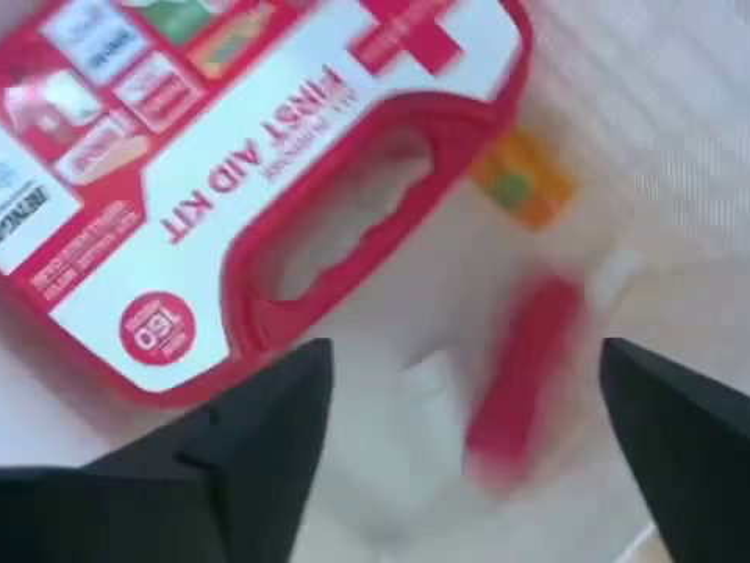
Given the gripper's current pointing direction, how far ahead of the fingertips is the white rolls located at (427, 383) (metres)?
Approx. 0.172 metres.

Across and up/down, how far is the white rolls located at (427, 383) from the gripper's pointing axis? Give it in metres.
The gripper should go 0.014 metres left and 0.111 metres down.

